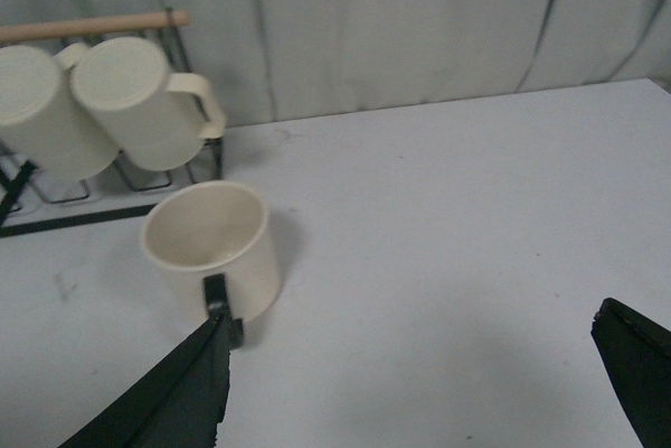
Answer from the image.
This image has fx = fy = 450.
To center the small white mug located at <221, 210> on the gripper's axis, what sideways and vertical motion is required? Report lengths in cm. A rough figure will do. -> It's 13 centimetres to the left and 12 centimetres down.
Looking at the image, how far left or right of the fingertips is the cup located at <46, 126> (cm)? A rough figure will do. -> Looks like 26 centimetres to the left.
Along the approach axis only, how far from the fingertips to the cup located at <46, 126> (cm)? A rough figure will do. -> 26 centimetres or so.
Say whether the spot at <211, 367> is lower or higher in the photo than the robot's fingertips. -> The spot at <211, 367> is lower in the photo.
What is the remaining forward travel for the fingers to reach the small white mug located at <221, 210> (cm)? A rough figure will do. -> Around 26 centimetres to go.
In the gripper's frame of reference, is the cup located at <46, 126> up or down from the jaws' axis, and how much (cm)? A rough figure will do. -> The up/down move of the end effector in its own frame that lines it up with the cup located at <46, 126> is 5 centimetres down.
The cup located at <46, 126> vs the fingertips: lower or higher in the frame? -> In the frame, the cup located at <46, 126> appears higher than the fingertips.
